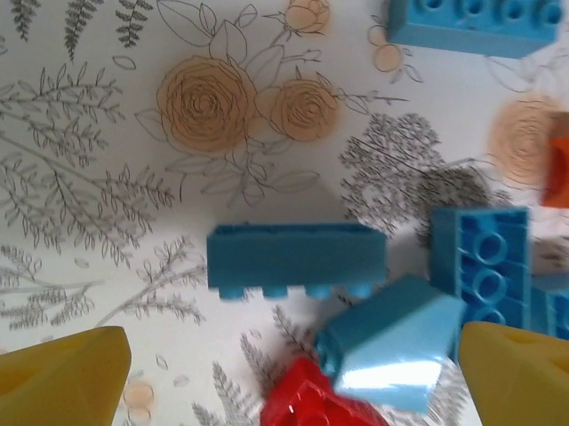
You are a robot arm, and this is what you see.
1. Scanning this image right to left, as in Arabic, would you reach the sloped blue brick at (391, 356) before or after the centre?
before
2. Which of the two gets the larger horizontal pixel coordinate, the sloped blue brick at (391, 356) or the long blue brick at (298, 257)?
the sloped blue brick
